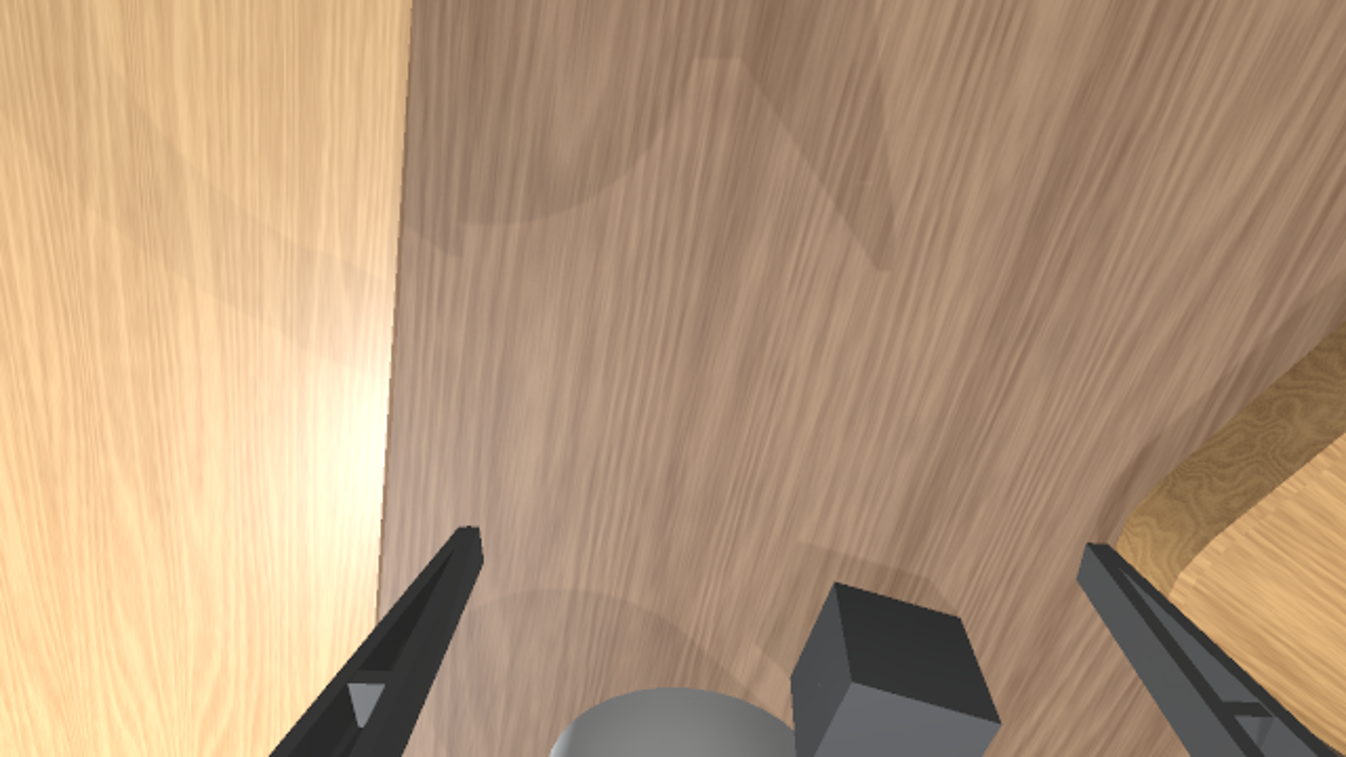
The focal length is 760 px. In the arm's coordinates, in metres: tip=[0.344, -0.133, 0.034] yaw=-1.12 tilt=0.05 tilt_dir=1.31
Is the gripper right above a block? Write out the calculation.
Block: pixel (888, 682)
Where the gripper would land: (763, 370)
Offset right in the picture ≈ 0.029 m
Offset up in the picture ≈ -0.061 m
Picture right, in the arm's axes = (cos(yaw), sin(yaw)) = (cos(-1.12), sin(-1.12)) = (0.436, -0.900)
Picture up, in the arm's axes = (-sin(yaw), cos(yaw)) = (0.900, 0.436)
Move = offset right * picture right + offset up * picture up = 0.029 * (0.436, -0.900) + (-0.061) * (0.900, 0.436) = (-0.042, -0.053) m
Target = tip + move = (0.344, -0.133) + (-0.042, -0.053) = (0.302, -0.186) m
Length of the move = sqrt((-0.042)^2 + (-0.053)^2) = 0.068 m
Lined up (within 0.02 m)? 0.068 >= 0.02, so no
